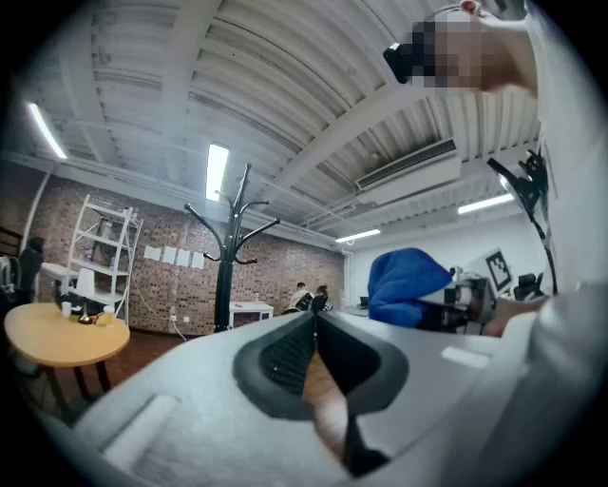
Q1. What distance separates pixel 311,224 from the camera?
A1. approx. 11.0 ft

Q2. What distance separates pixel 310,296 from the camera?
A2. approx. 8.6 ft

Q3. What distance separates pixel 233,126 from the camera?
A3. approx. 4.2 ft

Q4. What distance separates pixel 420,137 from the camera?
A4. approx. 4.1 ft

Q5. What distance separates pixel 364,158 from the camera?
A5. approx. 5.7 ft

Q6. What distance separates pixel 296,118 from the camera?
A6. approx. 4.1 ft

Q7. What depth would a depth sensor at the camera report for pixel 315,228?
A7. approx. 12.0 ft

